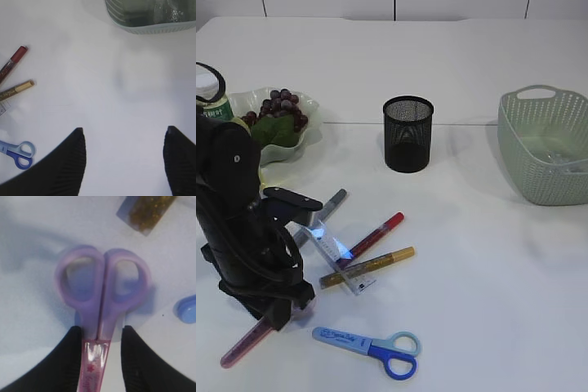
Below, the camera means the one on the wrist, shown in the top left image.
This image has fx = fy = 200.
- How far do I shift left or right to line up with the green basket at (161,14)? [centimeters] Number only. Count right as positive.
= +7
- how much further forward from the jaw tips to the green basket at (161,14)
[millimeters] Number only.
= 259
